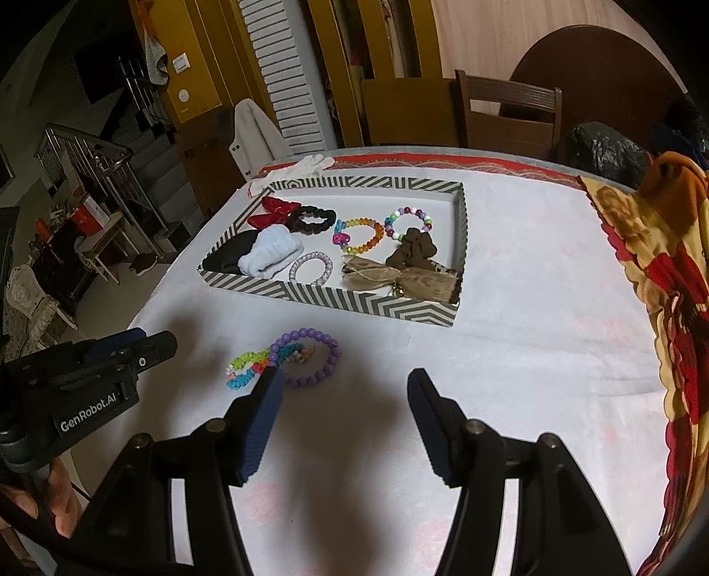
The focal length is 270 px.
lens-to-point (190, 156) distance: 0.931 m
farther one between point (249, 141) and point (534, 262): point (249, 141)
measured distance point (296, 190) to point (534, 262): 0.396 m
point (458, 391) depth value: 0.210 m
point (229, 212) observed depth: 0.497 m
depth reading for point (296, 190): 0.450 m
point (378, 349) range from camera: 0.252 m
